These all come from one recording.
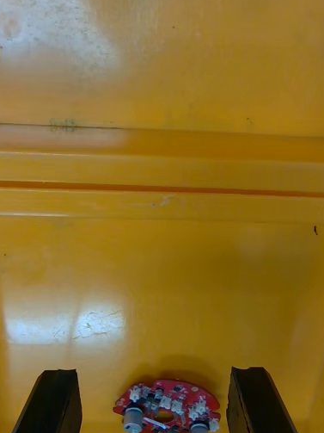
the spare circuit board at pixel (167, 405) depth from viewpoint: 291 millimetres
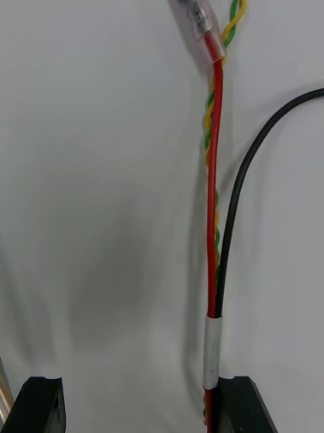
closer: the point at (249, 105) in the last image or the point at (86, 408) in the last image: the point at (249, 105) in the last image
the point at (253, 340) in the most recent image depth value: 112 millimetres
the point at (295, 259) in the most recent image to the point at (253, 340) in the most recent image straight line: 31 millimetres
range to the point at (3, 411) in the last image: 109 millimetres
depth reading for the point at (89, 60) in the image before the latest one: 205 millimetres
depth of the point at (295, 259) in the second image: 103 millimetres
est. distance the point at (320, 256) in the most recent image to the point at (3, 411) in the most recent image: 114 millimetres
